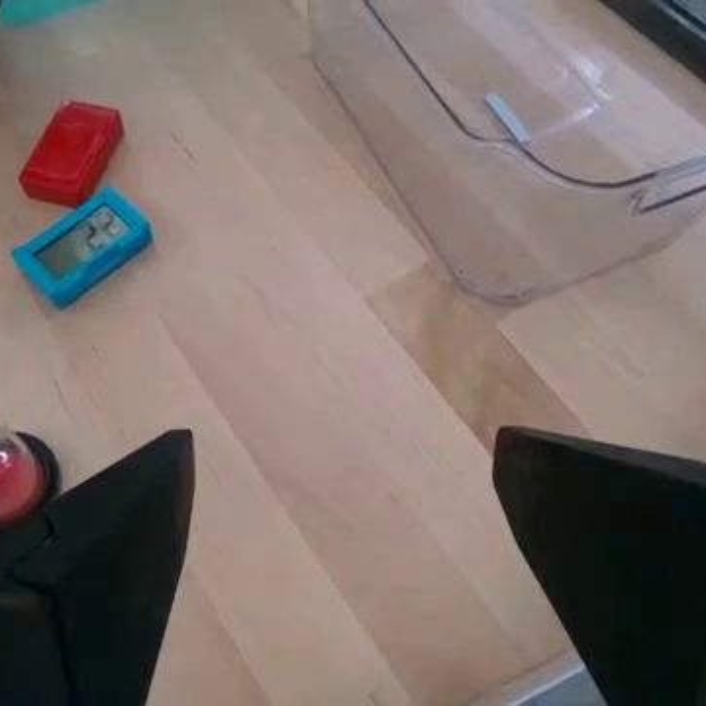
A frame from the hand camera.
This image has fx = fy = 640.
Ignore everything else; how wide is the red block seen at (67, 163) (cm)? Answer: 3.8 cm.
Depth of the red block seen at (67, 163) from the viewer (cm)? Answer: 34.0 cm.
